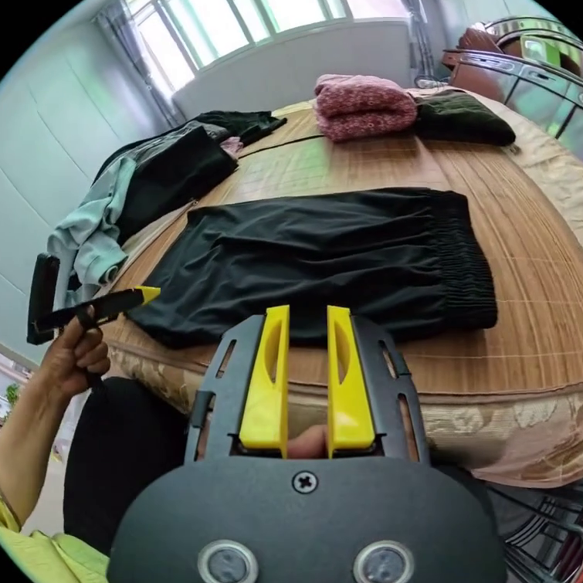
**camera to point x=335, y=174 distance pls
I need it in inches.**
18.8 inches

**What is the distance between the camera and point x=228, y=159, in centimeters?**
70.5 centimeters

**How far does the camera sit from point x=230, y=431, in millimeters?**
58 millimeters

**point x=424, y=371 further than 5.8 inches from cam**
yes

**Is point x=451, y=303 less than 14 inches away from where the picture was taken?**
yes

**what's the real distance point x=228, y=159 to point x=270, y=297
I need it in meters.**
0.678 meters

